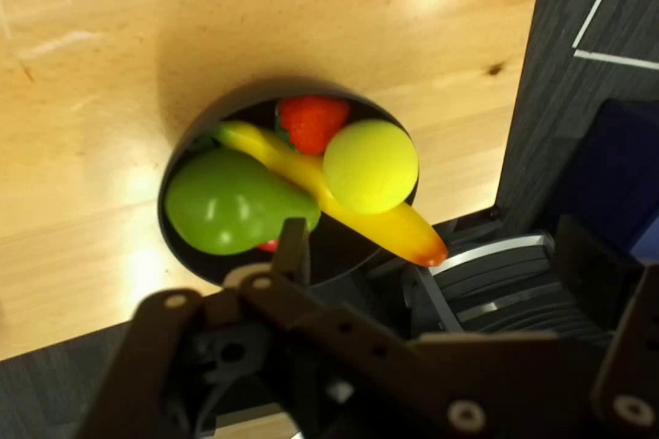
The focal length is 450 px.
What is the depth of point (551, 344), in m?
0.09
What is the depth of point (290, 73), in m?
0.30
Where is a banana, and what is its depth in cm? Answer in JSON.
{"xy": [304, 174], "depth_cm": 30.5}
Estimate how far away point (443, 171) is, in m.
0.42
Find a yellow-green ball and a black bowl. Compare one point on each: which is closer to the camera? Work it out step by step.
Yellow-green ball: pixel (372, 166), depth ≈ 28.0 cm
Black bowl: pixel (339, 253), depth ≈ 34.6 cm
Depths: 28.0 < 34.6
Closer: yellow-green ball
